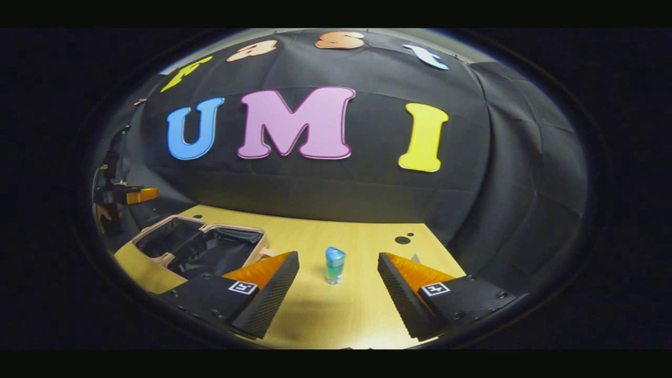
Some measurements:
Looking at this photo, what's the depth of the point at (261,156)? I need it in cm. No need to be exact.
50 centimetres
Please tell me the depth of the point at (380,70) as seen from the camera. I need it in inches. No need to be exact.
15 inches
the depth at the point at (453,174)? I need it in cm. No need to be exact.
54 centimetres
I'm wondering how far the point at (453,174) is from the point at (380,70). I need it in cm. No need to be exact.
51 centimetres
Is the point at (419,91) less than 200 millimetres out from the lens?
No
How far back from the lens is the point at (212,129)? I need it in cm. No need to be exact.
44 centimetres
